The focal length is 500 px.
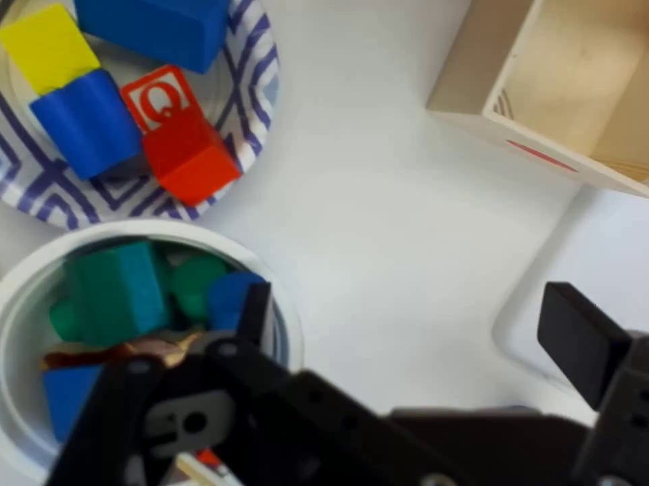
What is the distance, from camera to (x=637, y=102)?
0.320 meters

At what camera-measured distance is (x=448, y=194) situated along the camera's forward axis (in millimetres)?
324

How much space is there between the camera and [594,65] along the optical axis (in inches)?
12.64

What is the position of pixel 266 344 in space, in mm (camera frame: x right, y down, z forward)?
(-16, 27, 132)

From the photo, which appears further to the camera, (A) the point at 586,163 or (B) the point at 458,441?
(A) the point at 586,163

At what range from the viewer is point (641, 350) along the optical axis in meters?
0.116

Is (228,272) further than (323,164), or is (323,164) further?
(323,164)

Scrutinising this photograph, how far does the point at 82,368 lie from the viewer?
0.220 metres

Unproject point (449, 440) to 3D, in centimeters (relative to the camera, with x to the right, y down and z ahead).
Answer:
(2.2, 3.5, 8.9)

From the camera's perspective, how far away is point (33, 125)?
244 millimetres

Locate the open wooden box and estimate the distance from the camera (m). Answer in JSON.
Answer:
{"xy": [551, 75], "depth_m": 0.315}

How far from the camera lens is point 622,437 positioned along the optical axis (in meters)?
0.081

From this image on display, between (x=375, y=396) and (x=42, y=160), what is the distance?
259 millimetres

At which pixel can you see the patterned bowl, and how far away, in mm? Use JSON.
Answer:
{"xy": [263, 75], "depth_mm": 235}

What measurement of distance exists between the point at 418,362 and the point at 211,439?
0.264m

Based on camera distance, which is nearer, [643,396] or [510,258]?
[643,396]

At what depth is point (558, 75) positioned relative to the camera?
316mm

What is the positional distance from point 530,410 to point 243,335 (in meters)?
0.350

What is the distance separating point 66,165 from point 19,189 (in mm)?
33
